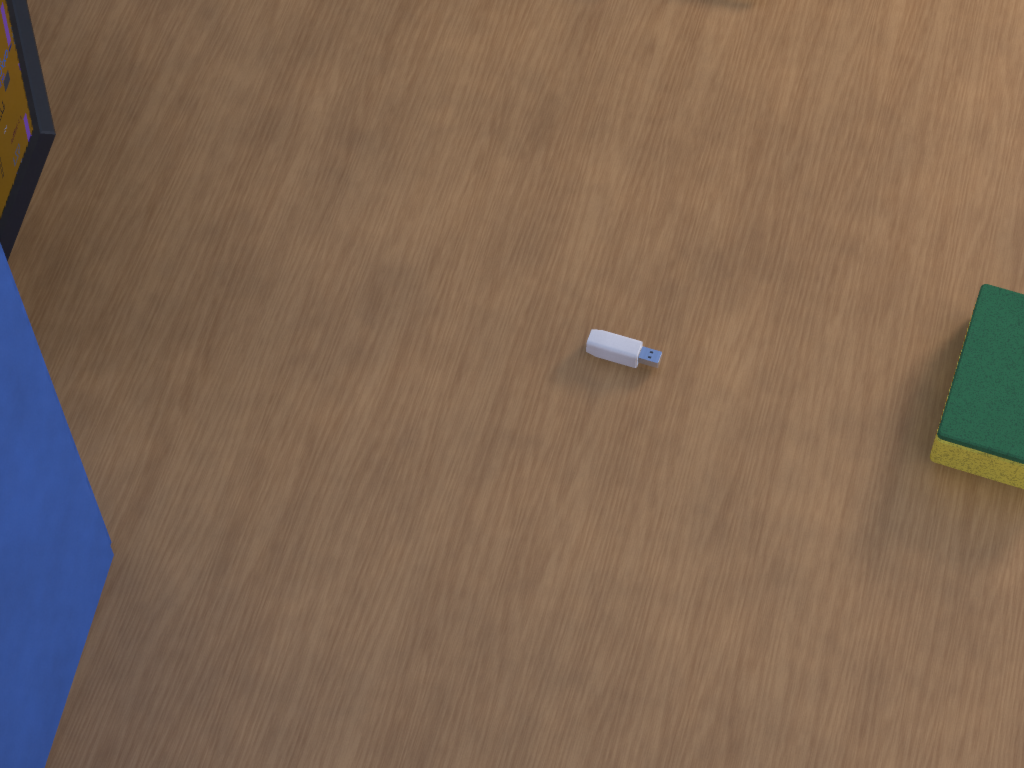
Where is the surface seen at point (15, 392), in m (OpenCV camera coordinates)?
(-0.223, 0.004, 0.949)

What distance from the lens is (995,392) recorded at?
1.16m

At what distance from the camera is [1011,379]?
1.16m

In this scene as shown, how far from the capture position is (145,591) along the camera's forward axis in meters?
1.14

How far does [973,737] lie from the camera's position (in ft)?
3.57

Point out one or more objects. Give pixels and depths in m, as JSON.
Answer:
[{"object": "plug", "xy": [621, 349], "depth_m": 1.198}]

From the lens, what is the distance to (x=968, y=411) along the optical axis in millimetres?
1153

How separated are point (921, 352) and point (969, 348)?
4.2 centimetres

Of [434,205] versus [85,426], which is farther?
[434,205]

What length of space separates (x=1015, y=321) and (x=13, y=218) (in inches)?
21.63

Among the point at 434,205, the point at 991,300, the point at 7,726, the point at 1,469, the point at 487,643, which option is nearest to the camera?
the point at 1,469

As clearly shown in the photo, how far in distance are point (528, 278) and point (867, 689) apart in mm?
314

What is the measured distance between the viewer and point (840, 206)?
1.26 metres

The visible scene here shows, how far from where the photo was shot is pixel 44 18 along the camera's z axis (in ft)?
4.42

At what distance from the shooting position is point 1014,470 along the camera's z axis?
3.770 feet

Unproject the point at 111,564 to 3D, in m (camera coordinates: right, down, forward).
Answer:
(-0.217, 0.098, 1.144)

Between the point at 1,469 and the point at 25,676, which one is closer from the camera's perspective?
the point at 1,469

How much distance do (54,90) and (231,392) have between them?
0.831ft
